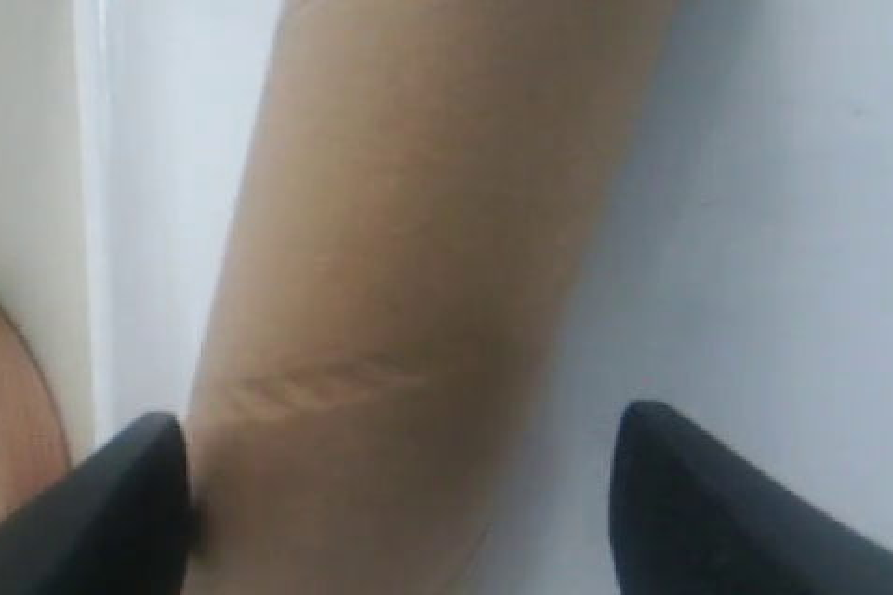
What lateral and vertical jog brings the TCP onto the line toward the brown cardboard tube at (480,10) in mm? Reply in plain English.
Move the gripper 7 millimetres right and 63 millimetres up.

